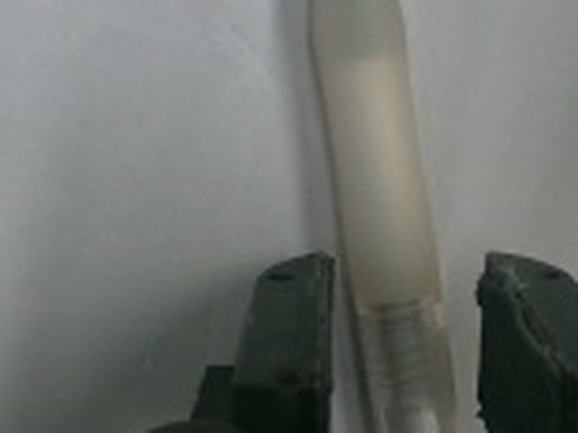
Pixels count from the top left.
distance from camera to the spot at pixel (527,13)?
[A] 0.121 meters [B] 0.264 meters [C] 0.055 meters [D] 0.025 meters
A
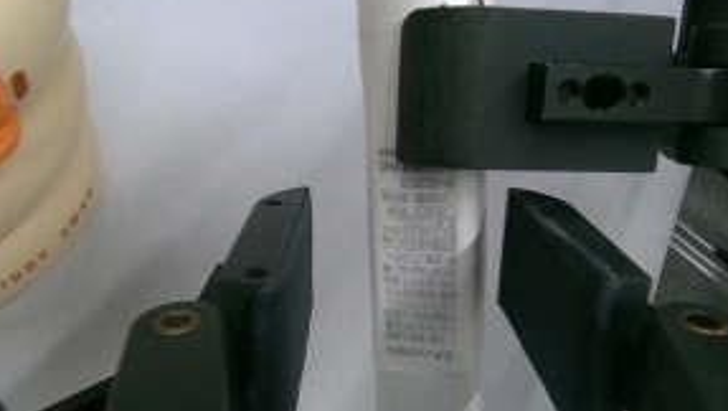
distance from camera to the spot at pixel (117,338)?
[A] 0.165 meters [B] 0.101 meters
A
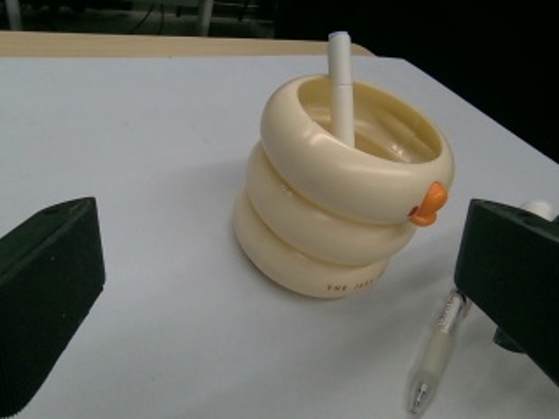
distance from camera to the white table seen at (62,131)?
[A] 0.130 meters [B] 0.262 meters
B
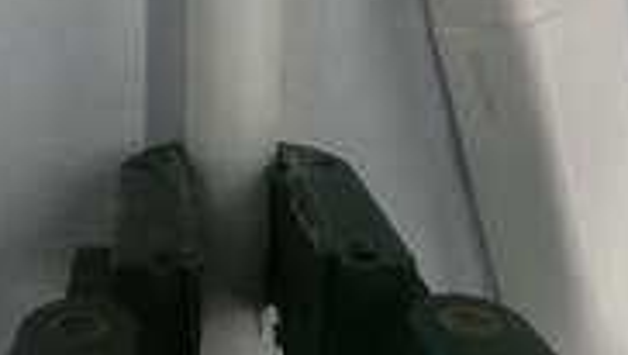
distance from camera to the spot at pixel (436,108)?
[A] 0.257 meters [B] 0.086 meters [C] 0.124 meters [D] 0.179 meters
C
